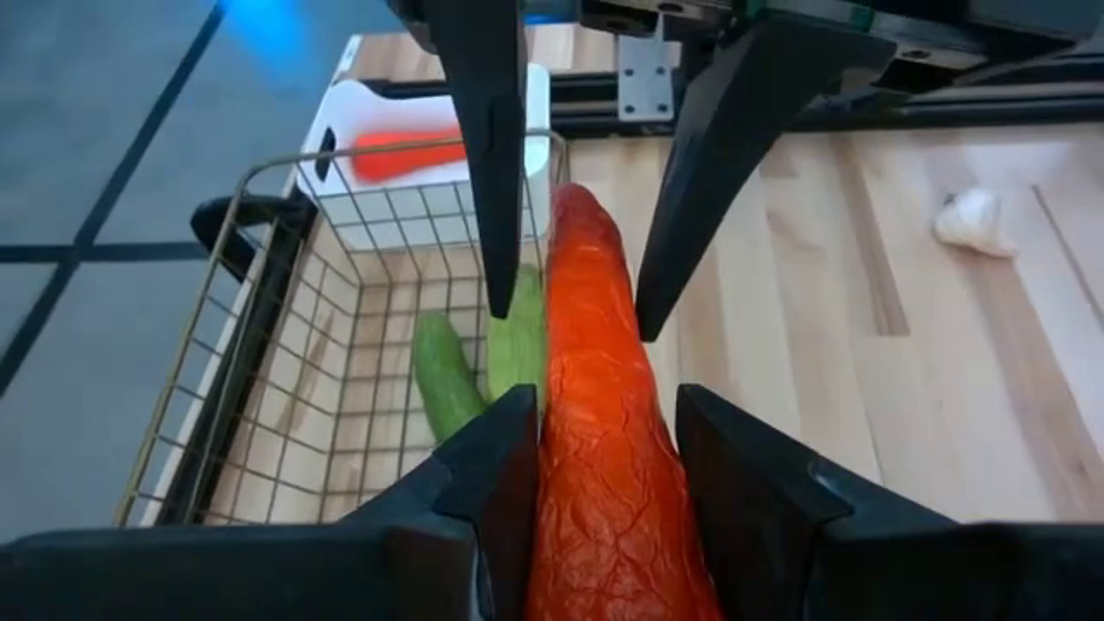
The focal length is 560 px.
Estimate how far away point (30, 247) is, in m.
1.748
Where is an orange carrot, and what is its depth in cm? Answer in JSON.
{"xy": [618, 566], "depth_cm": 7.9}
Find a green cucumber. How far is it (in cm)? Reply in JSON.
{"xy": [454, 402], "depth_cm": 36.3}
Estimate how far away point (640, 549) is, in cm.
8.0
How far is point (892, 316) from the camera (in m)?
0.409
